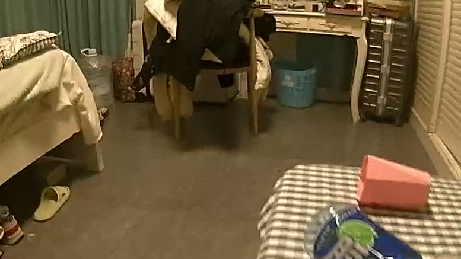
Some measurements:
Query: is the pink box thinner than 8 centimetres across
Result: yep
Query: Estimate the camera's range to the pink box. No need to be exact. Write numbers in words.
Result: forty-four centimetres
